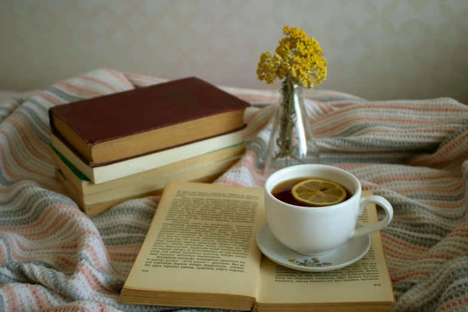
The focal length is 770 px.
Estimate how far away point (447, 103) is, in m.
1.036
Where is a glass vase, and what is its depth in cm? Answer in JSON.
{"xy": [290, 132], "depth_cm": 92.1}
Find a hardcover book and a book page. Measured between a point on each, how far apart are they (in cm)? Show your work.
Hardcover book: pixel (235, 263), depth: about 75.5 cm
Book page: pixel (202, 241), depth: about 79.0 cm
Difference across the image: about 3.7 cm
Depth difference = 79.0 - 75.5 = 3.5 cm
Straight-line distance = sqrt(difference across the image^2 + depth difference^2) = sqrt(3.7^2 + 3.5^2) = 5.1 cm
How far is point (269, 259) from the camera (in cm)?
76.9
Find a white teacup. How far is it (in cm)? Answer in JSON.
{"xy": [319, 219], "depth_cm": 72.4}
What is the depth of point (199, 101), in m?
0.966
